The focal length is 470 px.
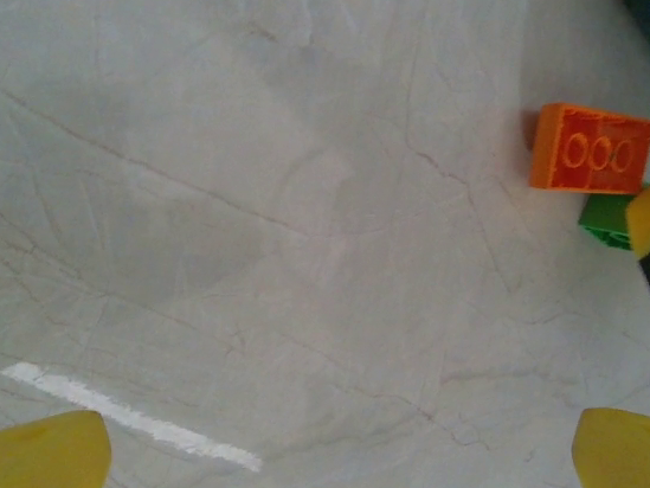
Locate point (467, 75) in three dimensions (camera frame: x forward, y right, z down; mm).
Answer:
(172, 53, -62)

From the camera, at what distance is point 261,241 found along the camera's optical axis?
148 mm

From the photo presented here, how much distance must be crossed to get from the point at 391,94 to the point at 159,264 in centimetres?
9.4

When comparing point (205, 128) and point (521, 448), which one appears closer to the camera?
point (205, 128)

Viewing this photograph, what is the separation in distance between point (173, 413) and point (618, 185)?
19.7 cm

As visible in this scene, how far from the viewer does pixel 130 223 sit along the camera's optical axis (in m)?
0.13

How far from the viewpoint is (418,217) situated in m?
0.17

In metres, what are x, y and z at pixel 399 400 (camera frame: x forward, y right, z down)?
(0.192, 0.031, 0.066)

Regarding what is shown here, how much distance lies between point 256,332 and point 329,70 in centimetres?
8.7

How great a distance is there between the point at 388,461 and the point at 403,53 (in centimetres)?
16.3

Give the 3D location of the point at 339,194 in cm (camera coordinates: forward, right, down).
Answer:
(15.8, 0.5, -1.6)

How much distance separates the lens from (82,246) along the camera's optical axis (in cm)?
12.5

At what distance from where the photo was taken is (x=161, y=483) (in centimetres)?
15.0

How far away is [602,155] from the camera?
0.615ft

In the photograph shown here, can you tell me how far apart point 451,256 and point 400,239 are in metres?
0.03

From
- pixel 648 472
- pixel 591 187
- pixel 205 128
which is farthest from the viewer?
pixel 591 187

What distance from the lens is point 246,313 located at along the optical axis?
0.15m

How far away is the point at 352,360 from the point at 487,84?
117 millimetres

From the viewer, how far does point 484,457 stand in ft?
0.75

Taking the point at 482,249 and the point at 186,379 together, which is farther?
the point at 482,249

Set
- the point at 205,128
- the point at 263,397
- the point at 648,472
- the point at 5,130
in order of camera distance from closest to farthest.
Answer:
1. the point at 648,472
2. the point at 5,130
3. the point at 205,128
4. the point at 263,397

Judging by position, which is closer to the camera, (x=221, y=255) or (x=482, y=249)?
(x=221, y=255)

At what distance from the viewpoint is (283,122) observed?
143 mm
